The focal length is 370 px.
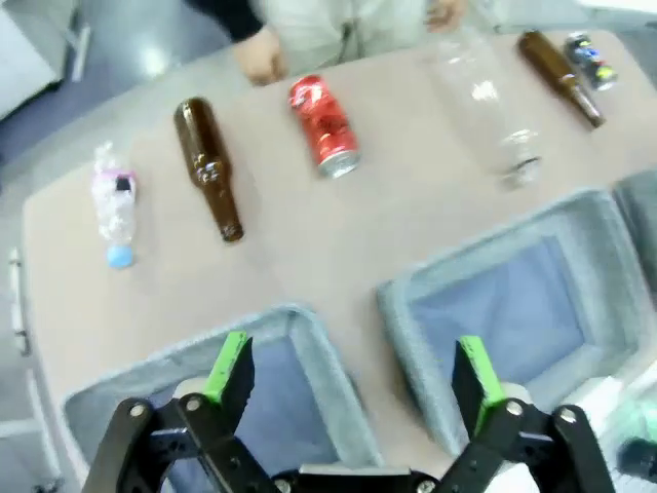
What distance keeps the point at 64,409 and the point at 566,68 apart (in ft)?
2.547

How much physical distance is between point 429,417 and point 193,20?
206.6cm

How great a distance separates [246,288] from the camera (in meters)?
0.419

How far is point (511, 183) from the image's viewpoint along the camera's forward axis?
17.70 inches

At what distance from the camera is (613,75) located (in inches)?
18.33

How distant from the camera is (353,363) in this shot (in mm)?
400

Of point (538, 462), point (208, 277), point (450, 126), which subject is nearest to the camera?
point (538, 462)

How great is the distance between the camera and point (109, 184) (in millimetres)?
402

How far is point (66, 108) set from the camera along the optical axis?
149.4 cm

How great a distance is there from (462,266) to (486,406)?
1.051 feet

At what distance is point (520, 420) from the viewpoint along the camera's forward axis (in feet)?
0.281

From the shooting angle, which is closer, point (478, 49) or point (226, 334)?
point (226, 334)

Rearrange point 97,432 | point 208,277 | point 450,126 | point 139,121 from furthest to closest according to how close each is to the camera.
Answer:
1. point 139,121
2. point 450,126
3. point 208,277
4. point 97,432

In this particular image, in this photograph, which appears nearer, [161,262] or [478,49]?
[161,262]

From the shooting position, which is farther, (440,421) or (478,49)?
(478,49)

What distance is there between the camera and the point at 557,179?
1.482 ft

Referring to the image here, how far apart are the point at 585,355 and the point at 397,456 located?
0.270 metres

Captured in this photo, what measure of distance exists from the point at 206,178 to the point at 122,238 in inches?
5.09

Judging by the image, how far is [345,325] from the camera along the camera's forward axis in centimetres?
41.0

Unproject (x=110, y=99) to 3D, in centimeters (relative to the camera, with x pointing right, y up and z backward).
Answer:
(-106.6, 74.7, -149.6)

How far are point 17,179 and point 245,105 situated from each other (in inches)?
68.74

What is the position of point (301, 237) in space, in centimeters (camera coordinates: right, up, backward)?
(-3.2, 1.7, -43.3)

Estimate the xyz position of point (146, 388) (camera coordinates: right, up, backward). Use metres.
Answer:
(-0.195, -0.146, -0.348)
